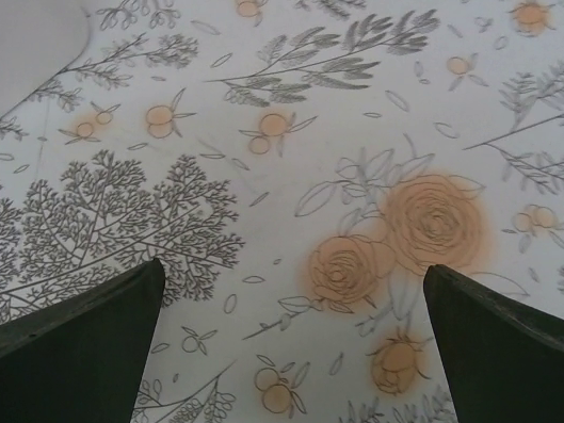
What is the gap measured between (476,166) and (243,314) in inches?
4.46

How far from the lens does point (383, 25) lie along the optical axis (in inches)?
7.58

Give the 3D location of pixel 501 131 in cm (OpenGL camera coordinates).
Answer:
(9.6, 3.5, -17.9)

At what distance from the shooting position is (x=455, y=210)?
168 mm

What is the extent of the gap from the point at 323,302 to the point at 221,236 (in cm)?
4.7

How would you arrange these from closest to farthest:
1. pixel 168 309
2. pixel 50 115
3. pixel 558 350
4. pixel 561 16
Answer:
pixel 558 350 < pixel 168 309 < pixel 50 115 < pixel 561 16

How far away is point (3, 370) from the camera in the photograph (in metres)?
0.07

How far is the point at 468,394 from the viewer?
11.0 cm

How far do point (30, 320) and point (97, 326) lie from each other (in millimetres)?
15

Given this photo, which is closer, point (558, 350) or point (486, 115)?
point (558, 350)

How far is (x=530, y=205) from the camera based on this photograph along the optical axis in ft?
0.56

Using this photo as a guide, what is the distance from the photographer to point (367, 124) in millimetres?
178

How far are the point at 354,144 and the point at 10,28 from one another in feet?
0.44

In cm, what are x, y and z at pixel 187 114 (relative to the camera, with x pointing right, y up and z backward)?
(-3.9, 4.0, -17.7)

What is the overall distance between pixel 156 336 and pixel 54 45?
4.75 inches

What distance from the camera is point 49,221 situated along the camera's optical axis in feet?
0.54

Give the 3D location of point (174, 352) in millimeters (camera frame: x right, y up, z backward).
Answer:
(-39, -51, -151)

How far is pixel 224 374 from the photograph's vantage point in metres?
0.15

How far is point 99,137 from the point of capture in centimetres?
17.3

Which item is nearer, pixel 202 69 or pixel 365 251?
pixel 365 251

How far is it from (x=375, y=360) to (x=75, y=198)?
130 mm

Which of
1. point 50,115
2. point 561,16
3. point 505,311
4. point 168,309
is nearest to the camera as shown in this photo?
point 505,311

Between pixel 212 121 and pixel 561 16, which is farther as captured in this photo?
pixel 561 16
